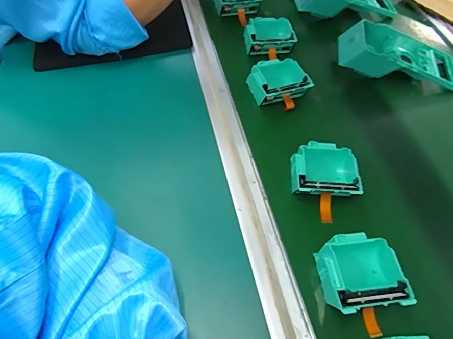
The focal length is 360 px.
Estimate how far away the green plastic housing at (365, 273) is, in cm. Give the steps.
Edge pixels: (320, 279), (408, 280)
Real size ≈ 9.2 cm
Apparent size = √((408 - 320)² + (280 - 279)²) = 88 px
Depth = focal length × real size / apparent size = 360 × 9.2 / 88 = 37.6 cm
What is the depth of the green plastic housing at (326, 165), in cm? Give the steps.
Edge pixels: (290, 168), (358, 168)
Real size ≈ 8.3 cm
Apparent size = 358 - 290 = 68 px
Depth = focal length × real size / apparent size = 360 × 8.3 / 68 = 43.9 cm
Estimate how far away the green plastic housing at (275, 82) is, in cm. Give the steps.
Edge pixels: (248, 88), (308, 74)
Real size ≈ 9.0 cm
Apparent size = √((308 - 248)² + (88 - 74)²) = 62 px
Depth = focal length × real size / apparent size = 360 × 9.0 / 62 = 52.3 cm
